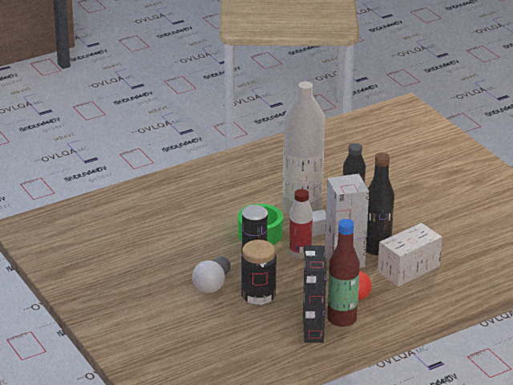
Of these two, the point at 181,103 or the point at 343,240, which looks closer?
the point at 343,240

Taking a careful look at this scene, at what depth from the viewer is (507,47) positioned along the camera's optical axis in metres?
5.992

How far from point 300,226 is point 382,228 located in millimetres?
174

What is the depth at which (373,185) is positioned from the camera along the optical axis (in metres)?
3.379

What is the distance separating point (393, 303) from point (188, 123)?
2.318 m

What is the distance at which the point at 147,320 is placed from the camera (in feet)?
10.712

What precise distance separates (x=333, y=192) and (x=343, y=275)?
0.700ft

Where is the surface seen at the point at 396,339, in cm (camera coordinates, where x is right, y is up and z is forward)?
(27.7, -29.1, 321.9)

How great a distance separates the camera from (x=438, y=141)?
12.605 feet

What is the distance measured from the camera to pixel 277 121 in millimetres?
5542

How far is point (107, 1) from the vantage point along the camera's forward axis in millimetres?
6286

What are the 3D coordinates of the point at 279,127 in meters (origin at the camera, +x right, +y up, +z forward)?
(0.077, 0.219, 5.507)

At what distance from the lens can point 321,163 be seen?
351.7cm

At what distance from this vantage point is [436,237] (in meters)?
3.379

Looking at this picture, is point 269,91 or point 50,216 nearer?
point 50,216

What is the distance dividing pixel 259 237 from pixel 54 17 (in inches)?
106.50

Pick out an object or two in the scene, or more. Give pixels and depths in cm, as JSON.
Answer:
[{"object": "jar", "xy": [258, 272], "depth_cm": 325.6}]
